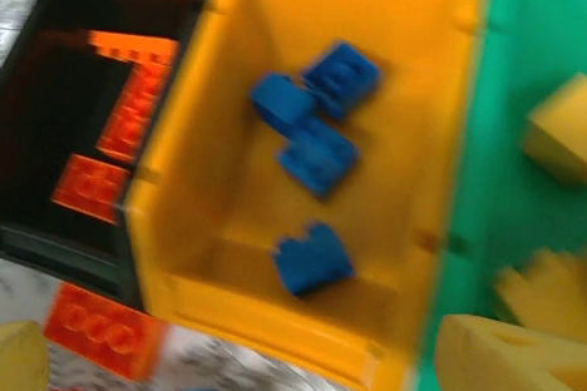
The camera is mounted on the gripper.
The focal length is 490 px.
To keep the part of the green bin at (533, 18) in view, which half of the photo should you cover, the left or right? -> Left
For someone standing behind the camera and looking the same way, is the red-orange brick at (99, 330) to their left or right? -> Left
